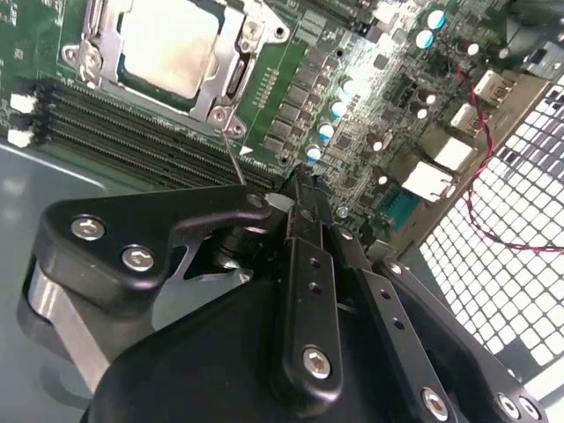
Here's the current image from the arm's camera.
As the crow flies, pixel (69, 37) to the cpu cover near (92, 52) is 0.016 metres.
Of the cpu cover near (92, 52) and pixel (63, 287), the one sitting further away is the cpu cover near (92, 52).
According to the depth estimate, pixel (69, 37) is 0.177 metres from the camera.
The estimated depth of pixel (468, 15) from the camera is 0.170 metres.
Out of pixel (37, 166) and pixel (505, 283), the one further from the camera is pixel (37, 166).
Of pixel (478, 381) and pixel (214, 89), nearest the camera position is pixel (478, 381).
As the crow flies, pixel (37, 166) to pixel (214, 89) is 0.115 metres.
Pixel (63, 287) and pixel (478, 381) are 0.093 metres apart.
